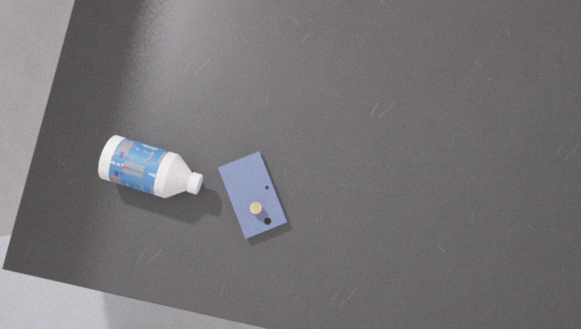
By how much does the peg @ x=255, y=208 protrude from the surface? 15 mm
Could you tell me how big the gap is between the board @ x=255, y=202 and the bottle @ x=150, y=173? 27 mm
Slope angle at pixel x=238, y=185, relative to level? 0 deg
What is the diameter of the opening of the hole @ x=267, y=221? 12 mm
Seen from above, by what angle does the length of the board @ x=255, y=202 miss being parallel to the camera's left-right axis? 68 deg
